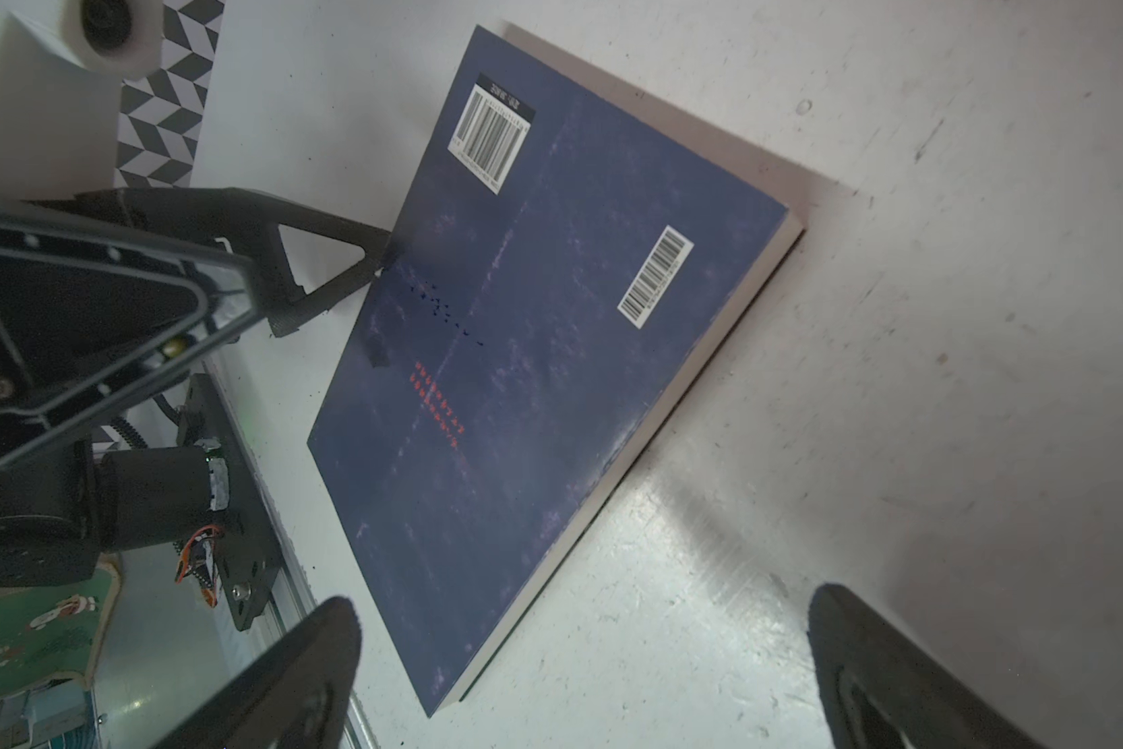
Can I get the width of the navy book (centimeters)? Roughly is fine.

21

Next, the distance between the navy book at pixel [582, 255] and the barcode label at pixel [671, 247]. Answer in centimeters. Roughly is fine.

3

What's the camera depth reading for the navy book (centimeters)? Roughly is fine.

14

